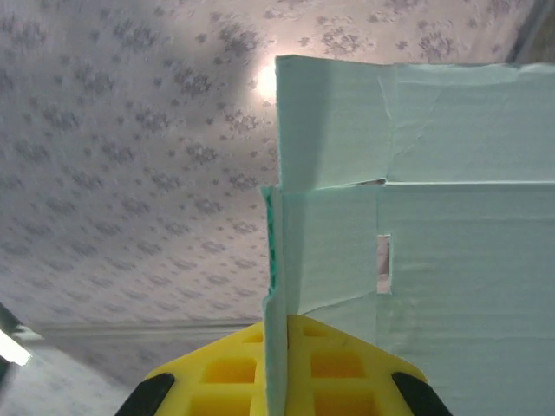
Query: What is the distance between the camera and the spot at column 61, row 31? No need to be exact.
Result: 41 centimeters
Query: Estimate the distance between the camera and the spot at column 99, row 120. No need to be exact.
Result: 49 centimeters
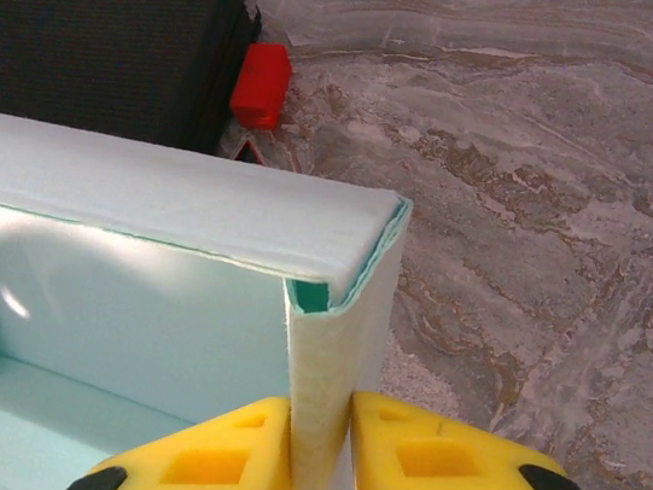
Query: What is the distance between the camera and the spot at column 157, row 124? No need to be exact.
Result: 32 centimeters
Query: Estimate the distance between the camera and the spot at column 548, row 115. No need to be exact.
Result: 34 centimeters
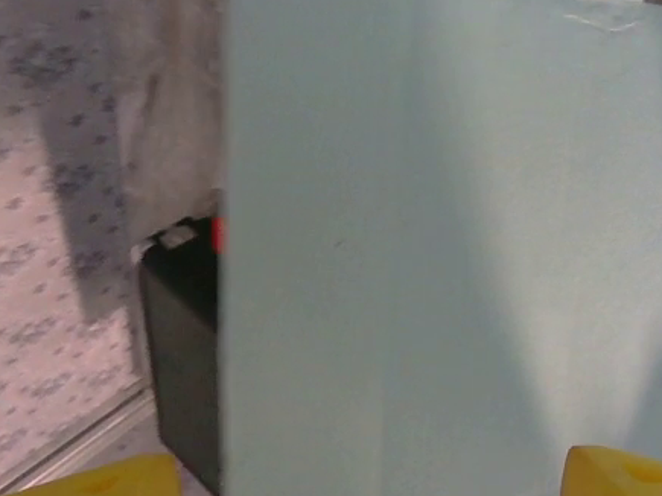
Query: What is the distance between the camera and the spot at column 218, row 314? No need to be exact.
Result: 39 centimeters
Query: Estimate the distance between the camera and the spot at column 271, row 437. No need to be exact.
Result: 12 centimeters
